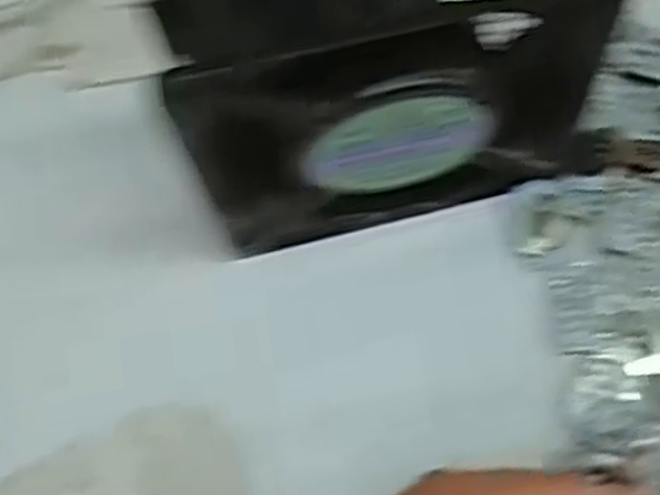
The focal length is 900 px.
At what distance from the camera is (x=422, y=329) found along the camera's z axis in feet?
1.003

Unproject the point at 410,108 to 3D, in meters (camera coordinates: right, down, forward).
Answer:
(0.022, -0.038, 0.245)

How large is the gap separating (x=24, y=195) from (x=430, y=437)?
0.165 metres

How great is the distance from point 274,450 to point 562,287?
108 mm

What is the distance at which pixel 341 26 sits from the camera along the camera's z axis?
0.220 metres

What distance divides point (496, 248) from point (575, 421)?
62mm

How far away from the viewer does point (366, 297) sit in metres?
0.310

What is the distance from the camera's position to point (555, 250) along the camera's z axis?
0.985 ft

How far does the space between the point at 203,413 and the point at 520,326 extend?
0.107 metres

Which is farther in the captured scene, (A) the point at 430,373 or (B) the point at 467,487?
(A) the point at 430,373

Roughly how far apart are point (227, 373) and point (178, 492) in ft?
0.129

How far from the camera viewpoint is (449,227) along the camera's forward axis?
311 mm

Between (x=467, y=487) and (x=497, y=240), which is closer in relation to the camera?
(x=467, y=487)

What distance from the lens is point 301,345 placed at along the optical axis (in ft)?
1.010

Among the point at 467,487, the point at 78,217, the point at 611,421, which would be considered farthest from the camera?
the point at 78,217

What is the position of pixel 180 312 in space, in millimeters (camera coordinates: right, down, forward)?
(-49, 22, 312)

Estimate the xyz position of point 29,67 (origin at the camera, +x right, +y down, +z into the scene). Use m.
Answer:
(-0.112, -0.068, 0.349)

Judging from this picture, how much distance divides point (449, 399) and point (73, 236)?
0.464 feet

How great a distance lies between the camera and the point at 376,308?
0.309 meters

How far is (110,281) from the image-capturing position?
318 millimetres

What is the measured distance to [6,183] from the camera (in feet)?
1.089

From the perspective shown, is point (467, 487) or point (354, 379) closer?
point (467, 487)

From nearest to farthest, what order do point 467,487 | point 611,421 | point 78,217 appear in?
point 467,487 < point 611,421 < point 78,217
